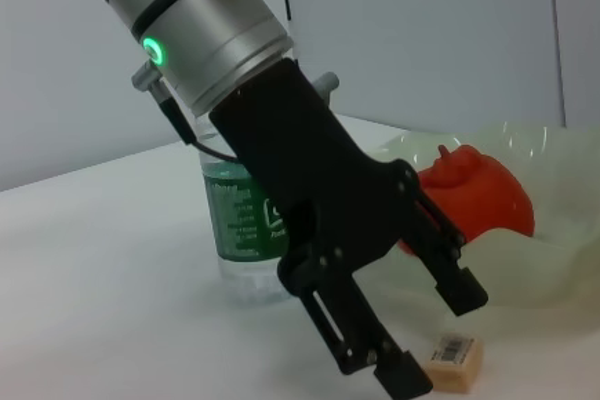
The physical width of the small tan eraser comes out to 2.6 cm.
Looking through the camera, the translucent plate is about 55.7 cm away.
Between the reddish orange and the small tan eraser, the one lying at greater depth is the reddish orange.
